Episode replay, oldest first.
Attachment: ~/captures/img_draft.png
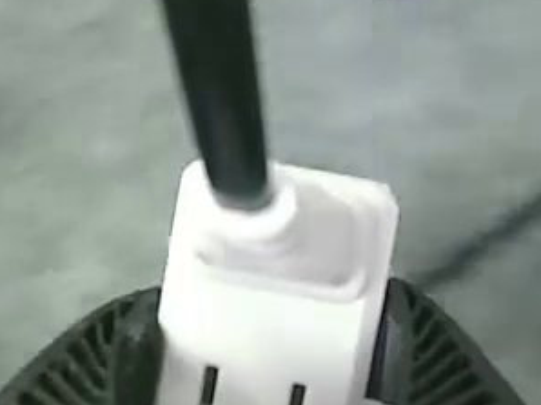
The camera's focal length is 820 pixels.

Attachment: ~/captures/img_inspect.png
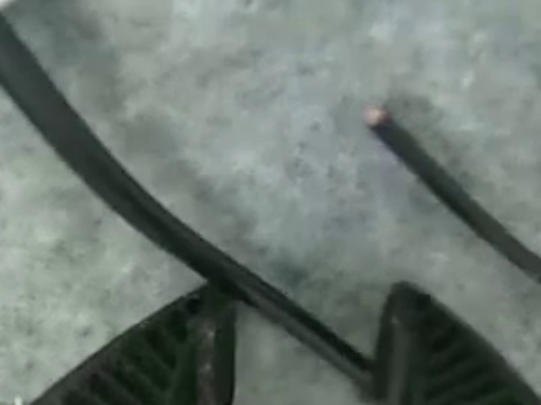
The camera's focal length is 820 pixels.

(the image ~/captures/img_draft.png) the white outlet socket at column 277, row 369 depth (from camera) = 12 cm.
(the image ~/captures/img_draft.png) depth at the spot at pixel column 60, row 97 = 23 cm.
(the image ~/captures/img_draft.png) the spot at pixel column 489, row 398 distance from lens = 10 cm.
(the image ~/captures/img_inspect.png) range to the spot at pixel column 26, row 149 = 11 cm.
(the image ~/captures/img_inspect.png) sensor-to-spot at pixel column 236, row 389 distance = 13 cm.
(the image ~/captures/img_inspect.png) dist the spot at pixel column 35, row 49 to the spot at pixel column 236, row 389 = 6 cm.
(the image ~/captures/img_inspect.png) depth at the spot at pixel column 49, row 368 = 12 cm.
